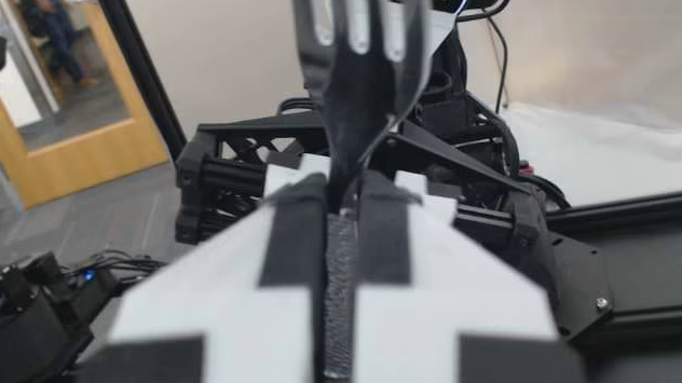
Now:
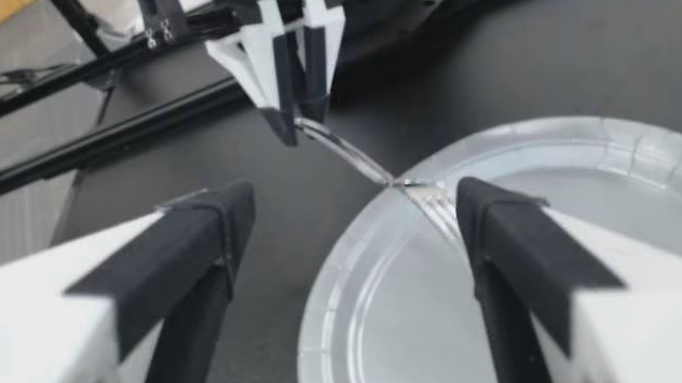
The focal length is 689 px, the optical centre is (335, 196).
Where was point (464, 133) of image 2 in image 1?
out of view
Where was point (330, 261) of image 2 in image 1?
out of view
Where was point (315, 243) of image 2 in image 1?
out of view
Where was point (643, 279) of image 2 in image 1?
on the gripper
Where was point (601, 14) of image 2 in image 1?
out of view
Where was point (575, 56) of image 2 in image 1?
out of view
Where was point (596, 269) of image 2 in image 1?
on the gripper
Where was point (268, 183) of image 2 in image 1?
out of view
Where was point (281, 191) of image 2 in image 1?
out of view
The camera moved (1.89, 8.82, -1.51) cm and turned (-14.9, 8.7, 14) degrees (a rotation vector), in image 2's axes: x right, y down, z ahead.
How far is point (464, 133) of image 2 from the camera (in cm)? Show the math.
Match in image 1: out of view, so can't triangulate
Depth ≈ 48.3 cm
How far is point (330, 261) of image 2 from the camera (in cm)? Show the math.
Match in image 1: out of view, so can't triangulate
Depth ≈ 43.4 cm
